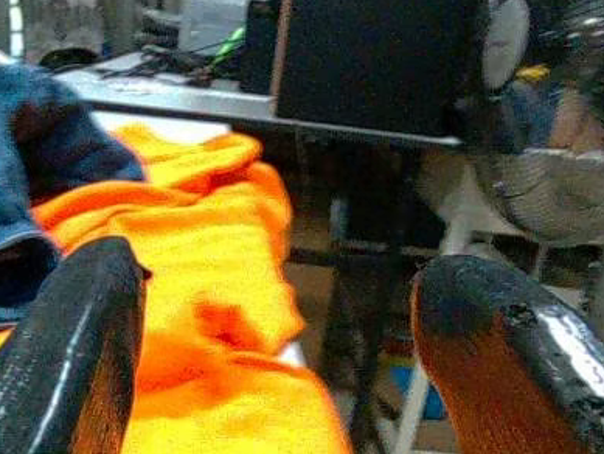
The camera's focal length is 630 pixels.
I'd like to know the distance between the spot at pixel 253,269 and the spot at pixel 182,94.
A. 849 millimetres B. 548 millimetres C. 2040 millimetres D. 1316 millimetres
A.
I'd like to know the distance between the spot at pixel 471,289 and the spot at pixel 465,275. In mm, please.
4 millimetres
I'd like to know the distance between the spot at pixel 73,117 and the spot at pixel 516,297.
A. 210 millimetres B. 114 millimetres C. 62 millimetres D. 385 millimetres
D.
With the spot at pixel 471,289 as zero, what's the depth of the spot at pixel 253,269?
A. 1665 millimetres B. 292 millimetres C. 522 millimetres D. 932 millimetres
B.
